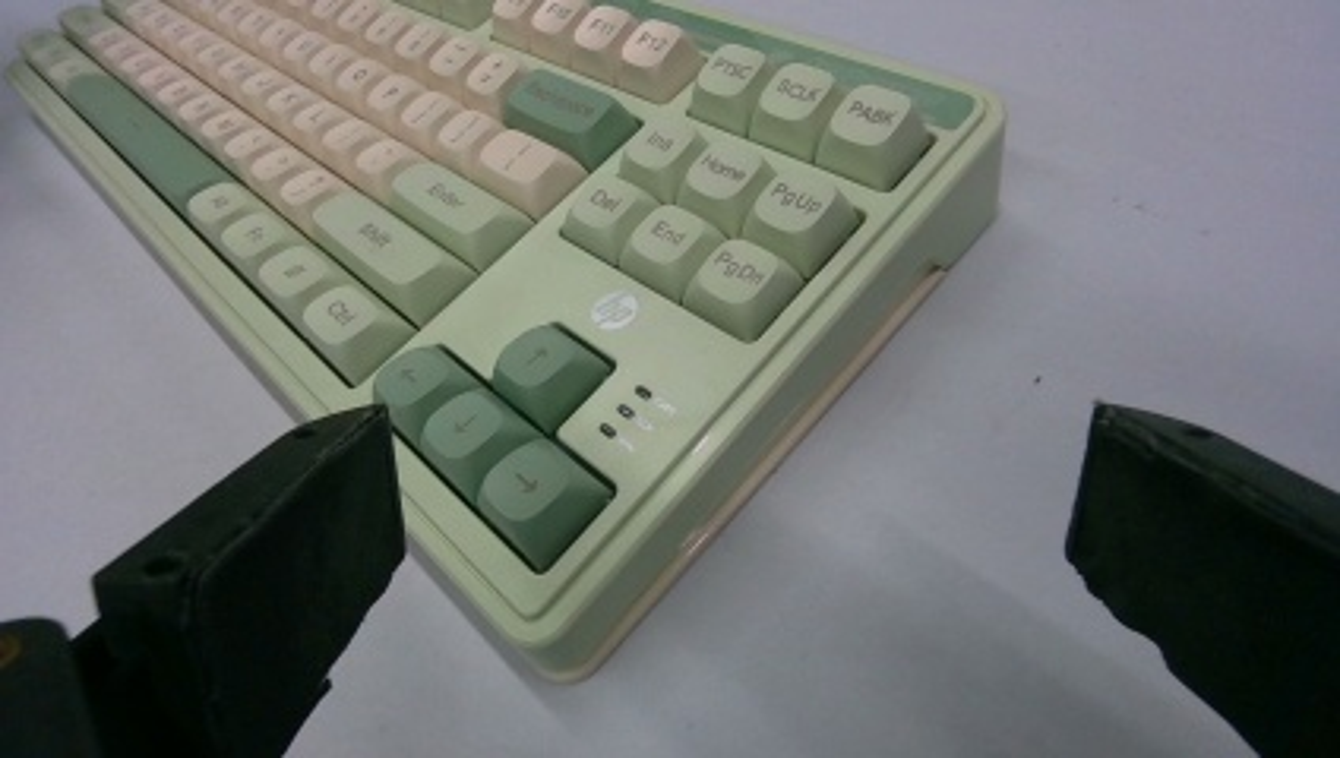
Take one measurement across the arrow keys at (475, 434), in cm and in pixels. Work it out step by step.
True span: about 1.6 cm
Edge pixels: (440, 468), (505, 407)
Span in the image = sqrt((505 - 440)^2 + (468 - 407)^2) = 89 px
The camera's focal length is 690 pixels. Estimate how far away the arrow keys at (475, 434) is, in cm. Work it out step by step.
Depth = focal length * true span / span in the image = 690 * 1.6 / 89 = 12.4 cm
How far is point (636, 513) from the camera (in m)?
0.12
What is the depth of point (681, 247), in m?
0.14
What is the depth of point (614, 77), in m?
0.18
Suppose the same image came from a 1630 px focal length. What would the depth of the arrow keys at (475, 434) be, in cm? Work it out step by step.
Depth = focal length * true span / span in the image = 1630 * 1.6 / 89 = 29.3 cm
